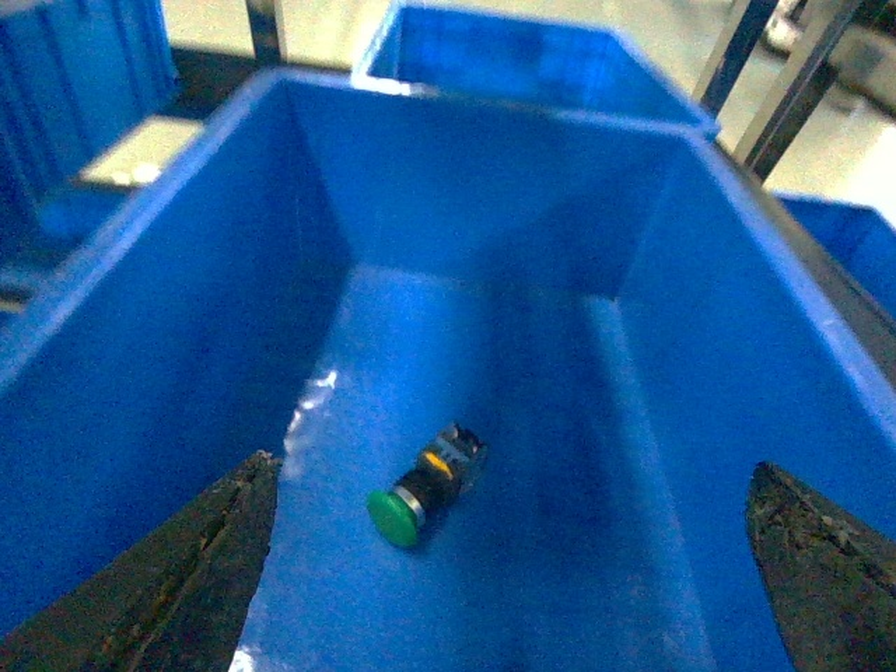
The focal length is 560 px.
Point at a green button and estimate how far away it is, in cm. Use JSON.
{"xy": [394, 517], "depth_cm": 31.6}
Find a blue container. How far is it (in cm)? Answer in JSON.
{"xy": [462, 52], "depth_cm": 93.0}
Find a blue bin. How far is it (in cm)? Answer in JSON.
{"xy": [368, 269], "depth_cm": 51.0}
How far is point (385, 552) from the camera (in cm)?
32.4
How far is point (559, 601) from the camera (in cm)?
33.0
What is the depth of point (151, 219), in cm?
26.4
